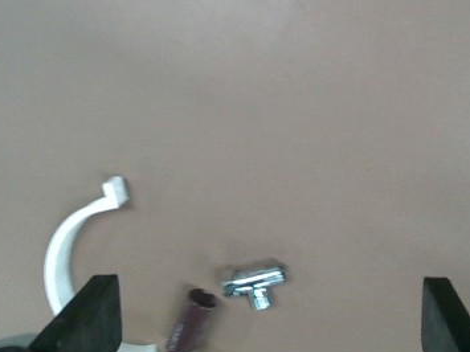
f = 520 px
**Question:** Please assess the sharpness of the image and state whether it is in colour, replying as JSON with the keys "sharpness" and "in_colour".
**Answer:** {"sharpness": "slightly soft", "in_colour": true}

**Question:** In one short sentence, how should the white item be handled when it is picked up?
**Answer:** It should be grasped gently across its narrow width, so that its curved shape is not bent or strained.

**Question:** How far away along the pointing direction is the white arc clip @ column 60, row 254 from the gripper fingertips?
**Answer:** About 339 millimeters.

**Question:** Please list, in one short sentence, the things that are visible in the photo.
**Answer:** The photo shows a white curved piece, a shiny metallic T-shaped piece, a dark maroon cylindrical object and two black gripper fingers, against a plain beige-brown surface.

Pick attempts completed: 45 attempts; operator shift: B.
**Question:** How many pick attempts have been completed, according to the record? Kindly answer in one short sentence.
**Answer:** According to the record, 45 pick attempts have been completed.

